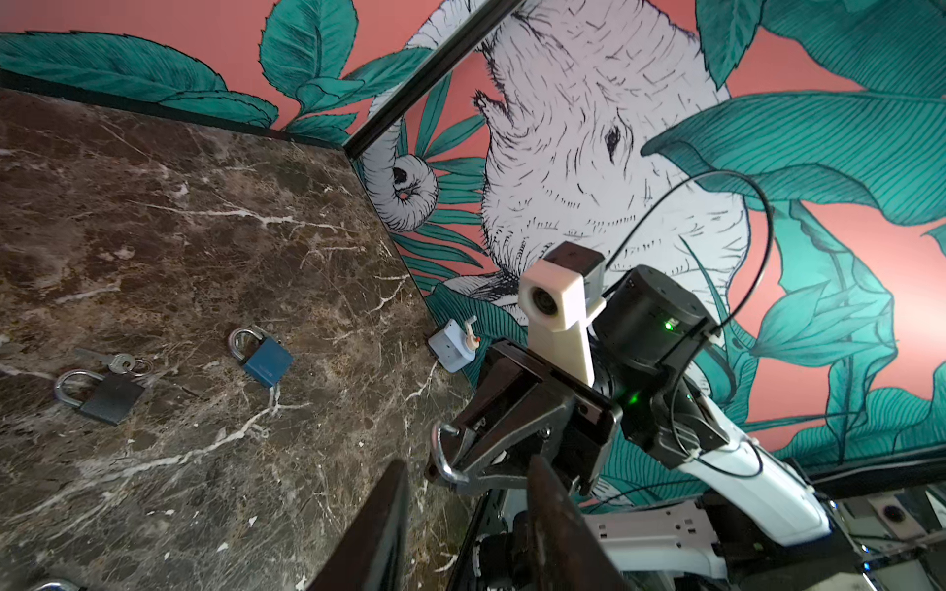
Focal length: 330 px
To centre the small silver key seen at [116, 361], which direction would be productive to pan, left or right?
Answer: Left
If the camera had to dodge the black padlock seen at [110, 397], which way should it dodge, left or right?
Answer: Right
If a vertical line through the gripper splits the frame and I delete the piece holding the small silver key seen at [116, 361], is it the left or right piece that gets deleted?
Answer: Left
